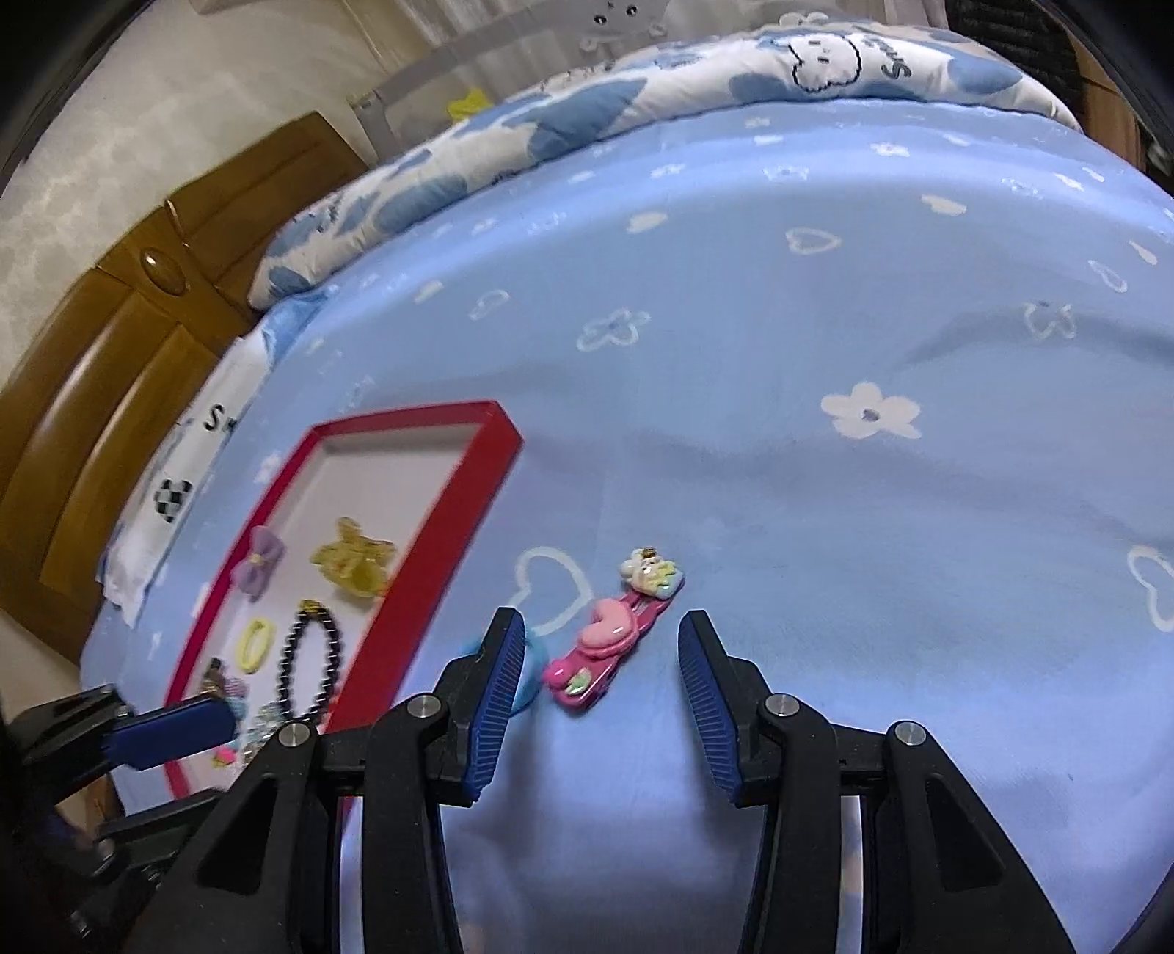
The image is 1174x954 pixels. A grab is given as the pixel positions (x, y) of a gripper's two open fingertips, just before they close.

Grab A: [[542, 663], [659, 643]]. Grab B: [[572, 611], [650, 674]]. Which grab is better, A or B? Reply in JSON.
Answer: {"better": "B", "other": "slips"}

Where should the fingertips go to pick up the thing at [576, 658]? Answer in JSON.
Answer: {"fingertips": [[557, 623], [645, 688]]}

